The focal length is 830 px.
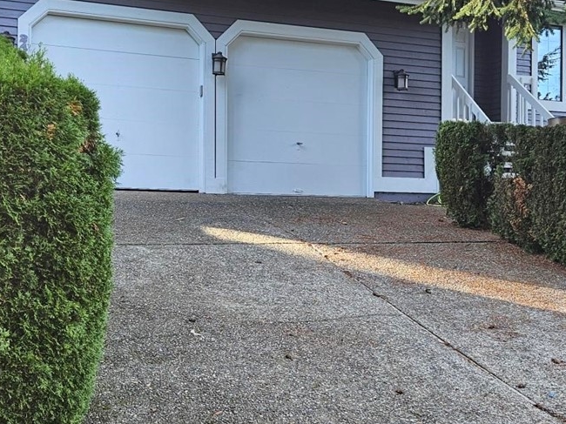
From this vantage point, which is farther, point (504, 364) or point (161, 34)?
point (161, 34)

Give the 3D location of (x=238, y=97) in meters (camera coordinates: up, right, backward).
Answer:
(1.62, -0.63, -11.69)

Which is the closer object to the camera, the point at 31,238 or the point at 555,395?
the point at 31,238

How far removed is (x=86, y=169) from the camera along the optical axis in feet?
11.4

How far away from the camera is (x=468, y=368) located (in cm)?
526

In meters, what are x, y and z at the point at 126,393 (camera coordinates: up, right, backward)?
(-0.97, -0.84, -4.48)

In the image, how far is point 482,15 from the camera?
869 centimetres

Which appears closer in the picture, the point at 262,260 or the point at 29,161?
the point at 29,161

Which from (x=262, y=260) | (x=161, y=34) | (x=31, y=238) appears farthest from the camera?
(x=161, y=34)

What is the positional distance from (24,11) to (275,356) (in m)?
7.02

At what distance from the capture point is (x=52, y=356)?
3.31 meters

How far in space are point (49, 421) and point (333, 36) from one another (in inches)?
378

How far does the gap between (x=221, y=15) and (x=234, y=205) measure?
2.93 meters

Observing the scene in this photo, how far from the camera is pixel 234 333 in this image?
5.48 meters

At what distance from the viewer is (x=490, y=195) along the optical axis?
935 centimetres

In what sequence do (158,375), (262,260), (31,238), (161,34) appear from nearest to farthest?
1. (31,238)
2. (158,375)
3. (262,260)
4. (161,34)

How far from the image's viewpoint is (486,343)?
18.8 feet

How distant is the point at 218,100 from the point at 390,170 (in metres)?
2.98

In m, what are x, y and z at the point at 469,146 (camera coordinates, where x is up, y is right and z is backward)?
(0.75, 2.13, -9.47)

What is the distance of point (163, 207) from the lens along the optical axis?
9.54 m

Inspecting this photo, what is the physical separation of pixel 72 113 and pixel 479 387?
293 centimetres

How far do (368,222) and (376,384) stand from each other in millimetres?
4918

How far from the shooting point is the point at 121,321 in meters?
5.50
